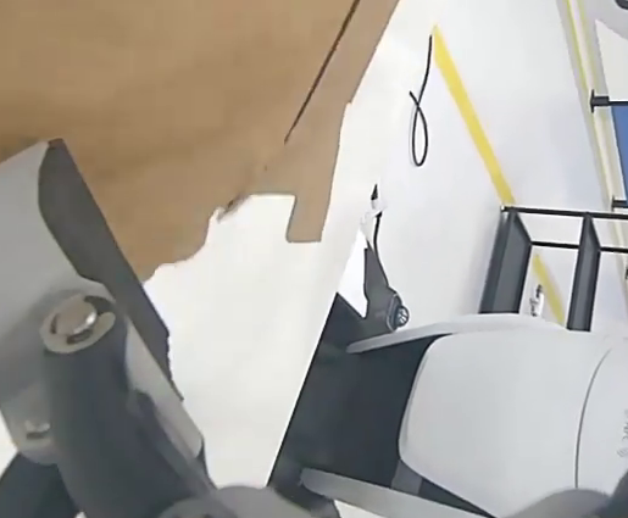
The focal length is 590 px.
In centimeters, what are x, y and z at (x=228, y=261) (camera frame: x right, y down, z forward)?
(-5.6, 0.1, 40.9)

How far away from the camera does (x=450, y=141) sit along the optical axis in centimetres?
213.5

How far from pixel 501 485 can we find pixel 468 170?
6.193 feet

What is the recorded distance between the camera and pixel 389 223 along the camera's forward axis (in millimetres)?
1842

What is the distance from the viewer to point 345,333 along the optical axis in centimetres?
100.9

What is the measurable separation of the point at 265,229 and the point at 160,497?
36.3 cm

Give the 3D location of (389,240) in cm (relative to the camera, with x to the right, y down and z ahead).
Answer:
(23.7, -5.6, 185.4)

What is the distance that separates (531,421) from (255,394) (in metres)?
0.250

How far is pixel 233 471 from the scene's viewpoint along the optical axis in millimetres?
438

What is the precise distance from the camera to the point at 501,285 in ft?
8.418

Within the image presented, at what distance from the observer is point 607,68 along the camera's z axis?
3710 millimetres

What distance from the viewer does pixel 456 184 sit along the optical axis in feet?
7.220

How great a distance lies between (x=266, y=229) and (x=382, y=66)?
0.704 feet

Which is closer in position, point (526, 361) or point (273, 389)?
point (273, 389)

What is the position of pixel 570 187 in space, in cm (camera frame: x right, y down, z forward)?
(161.2, -43.3, 349.8)

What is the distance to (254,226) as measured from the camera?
1.394 feet

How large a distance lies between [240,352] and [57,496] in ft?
1.120

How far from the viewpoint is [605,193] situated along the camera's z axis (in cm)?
429.2

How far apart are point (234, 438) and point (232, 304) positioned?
0.304 ft
